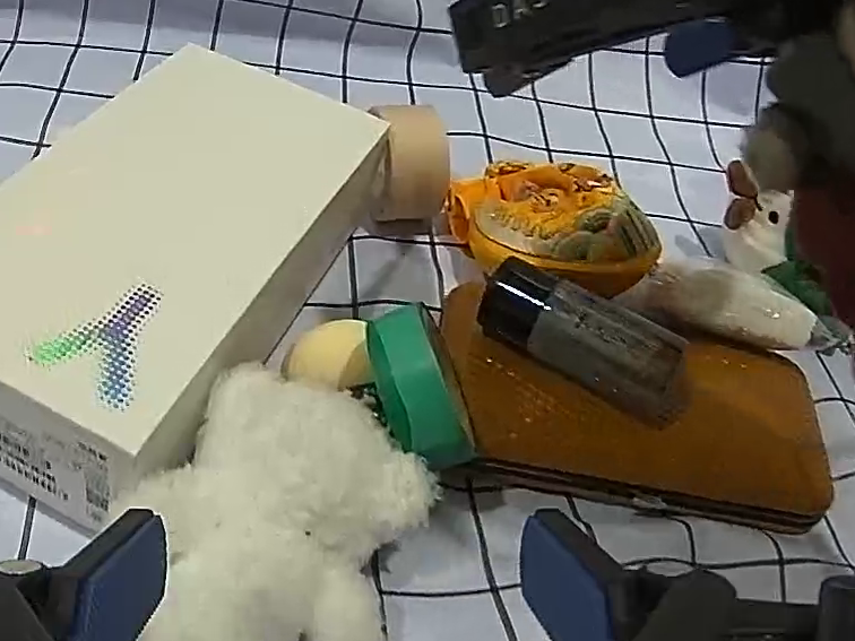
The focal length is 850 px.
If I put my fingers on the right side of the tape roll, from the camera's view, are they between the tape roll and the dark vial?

Yes.

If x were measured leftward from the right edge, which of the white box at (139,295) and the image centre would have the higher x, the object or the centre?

The object.

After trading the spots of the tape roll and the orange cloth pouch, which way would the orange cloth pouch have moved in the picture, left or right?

Left.

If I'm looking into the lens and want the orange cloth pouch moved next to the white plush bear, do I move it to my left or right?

Right.

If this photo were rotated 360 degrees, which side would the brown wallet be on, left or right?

Right.

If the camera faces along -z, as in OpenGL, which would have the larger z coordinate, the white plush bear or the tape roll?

The white plush bear.

